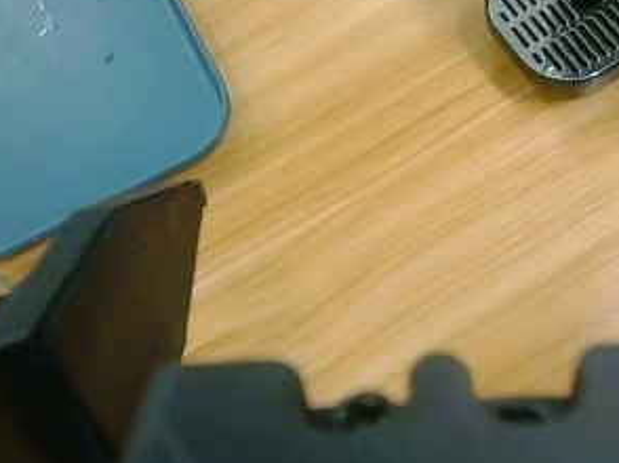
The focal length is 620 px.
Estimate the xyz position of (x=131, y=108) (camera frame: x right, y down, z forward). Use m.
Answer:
(-0.097, -0.069, 0.375)

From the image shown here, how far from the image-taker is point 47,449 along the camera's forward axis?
0.085 metres

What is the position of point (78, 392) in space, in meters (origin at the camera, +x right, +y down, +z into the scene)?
(-0.028, 0.020, 0.084)

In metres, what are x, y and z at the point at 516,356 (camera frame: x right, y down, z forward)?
(0.099, 0.061, 0.289)

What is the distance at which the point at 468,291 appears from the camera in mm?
303

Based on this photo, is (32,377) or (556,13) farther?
(556,13)

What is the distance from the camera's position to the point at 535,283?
296 mm

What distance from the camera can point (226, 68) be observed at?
14.63 inches

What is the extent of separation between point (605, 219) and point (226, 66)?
0.227m

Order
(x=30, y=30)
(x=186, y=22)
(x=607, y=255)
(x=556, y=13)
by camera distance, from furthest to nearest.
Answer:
(x=30, y=30)
(x=186, y=22)
(x=556, y=13)
(x=607, y=255)

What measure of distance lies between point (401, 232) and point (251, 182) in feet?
0.282

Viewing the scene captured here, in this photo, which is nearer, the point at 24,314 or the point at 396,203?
the point at 24,314

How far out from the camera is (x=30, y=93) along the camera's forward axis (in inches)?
15.46

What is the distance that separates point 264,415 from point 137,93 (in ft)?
1.132

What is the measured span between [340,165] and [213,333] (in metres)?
0.108

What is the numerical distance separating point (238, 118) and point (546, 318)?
0.198 m

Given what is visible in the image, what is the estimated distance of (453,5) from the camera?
1.154ft

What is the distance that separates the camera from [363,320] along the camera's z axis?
1.022 feet

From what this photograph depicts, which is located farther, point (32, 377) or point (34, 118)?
point (34, 118)

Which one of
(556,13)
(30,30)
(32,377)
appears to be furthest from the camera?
(30,30)

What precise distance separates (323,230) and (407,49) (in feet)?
0.378

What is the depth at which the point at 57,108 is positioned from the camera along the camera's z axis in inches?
15.18

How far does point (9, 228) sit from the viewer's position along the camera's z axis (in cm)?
37.0
